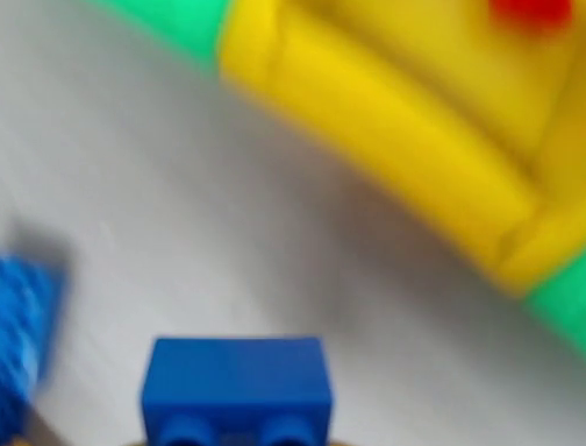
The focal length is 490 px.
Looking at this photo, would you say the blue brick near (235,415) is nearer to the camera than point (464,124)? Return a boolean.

true

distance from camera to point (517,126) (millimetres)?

About 172 millimetres from the camera.

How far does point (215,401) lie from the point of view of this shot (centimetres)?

That's 6.9 centimetres.

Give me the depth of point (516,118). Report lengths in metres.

About 0.172 metres from the camera.

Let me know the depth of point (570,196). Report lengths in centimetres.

The depth is 12.5 centimetres.

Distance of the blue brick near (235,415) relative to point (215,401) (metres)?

~0.004 metres

